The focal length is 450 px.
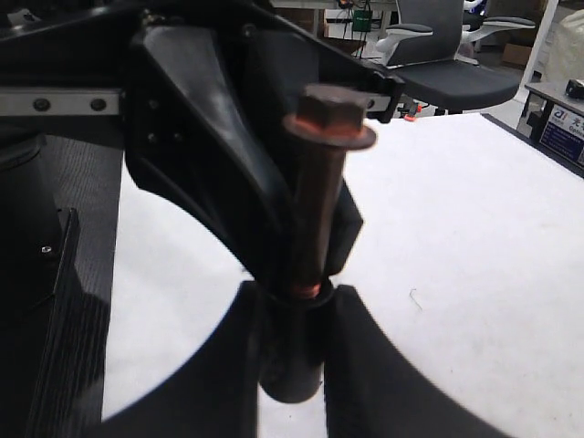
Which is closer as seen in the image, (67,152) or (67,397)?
(67,397)

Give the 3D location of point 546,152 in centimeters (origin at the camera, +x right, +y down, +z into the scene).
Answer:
(37.7, -7.0, 68.6)

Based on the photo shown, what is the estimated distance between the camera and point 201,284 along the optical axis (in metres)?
0.390

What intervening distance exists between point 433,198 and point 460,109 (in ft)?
4.717

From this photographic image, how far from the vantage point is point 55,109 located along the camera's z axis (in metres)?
0.132

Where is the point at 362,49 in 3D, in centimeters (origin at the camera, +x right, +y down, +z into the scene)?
(37.2, -86.0, 258.3)

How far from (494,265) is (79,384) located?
36.5 cm

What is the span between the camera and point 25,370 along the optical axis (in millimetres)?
305

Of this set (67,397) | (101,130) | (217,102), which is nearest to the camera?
(217,102)

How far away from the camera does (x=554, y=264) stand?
441 mm

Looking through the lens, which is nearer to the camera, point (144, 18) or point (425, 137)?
point (144, 18)

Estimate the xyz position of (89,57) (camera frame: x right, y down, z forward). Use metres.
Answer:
(-0.059, -0.040, 0.128)

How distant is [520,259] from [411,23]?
1828 mm

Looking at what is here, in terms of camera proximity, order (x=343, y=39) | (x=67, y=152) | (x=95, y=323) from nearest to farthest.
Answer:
1. (x=95, y=323)
2. (x=67, y=152)
3. (x=343, y=39)

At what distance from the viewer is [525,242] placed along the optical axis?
470 millimetres

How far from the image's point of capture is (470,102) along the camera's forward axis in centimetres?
183.6

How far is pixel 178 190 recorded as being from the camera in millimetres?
120

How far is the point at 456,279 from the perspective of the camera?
0.413 m

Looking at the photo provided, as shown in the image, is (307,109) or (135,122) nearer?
(307,109)

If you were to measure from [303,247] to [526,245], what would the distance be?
44.3 centimetres

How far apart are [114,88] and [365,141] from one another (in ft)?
0.278

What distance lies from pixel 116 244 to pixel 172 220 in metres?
0.061

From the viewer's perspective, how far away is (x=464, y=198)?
0.540 m
